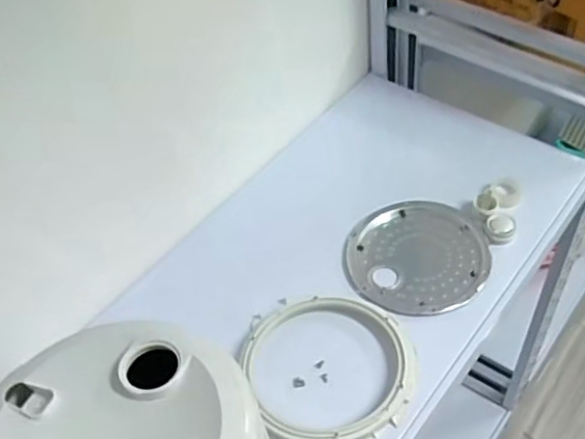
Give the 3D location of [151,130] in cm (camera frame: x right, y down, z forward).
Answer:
(-18.9, -11.2, 95.4)

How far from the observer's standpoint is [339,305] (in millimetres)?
730

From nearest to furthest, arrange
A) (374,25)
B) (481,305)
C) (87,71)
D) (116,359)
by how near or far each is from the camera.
(116,359)
(481,305)
(87,71)
(374,25)

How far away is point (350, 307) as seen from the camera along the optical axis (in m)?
0.73

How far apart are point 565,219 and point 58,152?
27.24 inches

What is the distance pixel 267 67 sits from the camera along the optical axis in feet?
3.26

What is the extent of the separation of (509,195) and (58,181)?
61.2 cm

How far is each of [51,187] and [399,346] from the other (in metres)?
0.52

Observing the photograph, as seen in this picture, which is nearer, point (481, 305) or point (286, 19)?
point (481, 305)

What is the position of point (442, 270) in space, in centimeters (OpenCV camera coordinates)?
(19.2, 6.6, 76.8)

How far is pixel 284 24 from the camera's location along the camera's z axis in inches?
38.43

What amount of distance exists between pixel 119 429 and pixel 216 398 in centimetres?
7.1

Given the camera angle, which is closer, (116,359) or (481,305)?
(116,359)

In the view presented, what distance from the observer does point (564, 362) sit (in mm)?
1688

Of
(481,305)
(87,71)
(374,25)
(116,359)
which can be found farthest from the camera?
(374,25)

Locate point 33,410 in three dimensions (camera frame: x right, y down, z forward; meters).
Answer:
(-0.187, 0.144, 0.470)

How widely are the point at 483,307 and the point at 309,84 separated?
1.557 feet

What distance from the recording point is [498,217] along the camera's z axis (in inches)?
31.94

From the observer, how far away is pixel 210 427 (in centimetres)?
43.3

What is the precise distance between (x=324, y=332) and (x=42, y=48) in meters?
0.52

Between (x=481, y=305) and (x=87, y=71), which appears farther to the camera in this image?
(x=87, y=71)

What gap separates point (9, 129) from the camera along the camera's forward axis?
0.90 metres

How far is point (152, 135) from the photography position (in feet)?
3.13
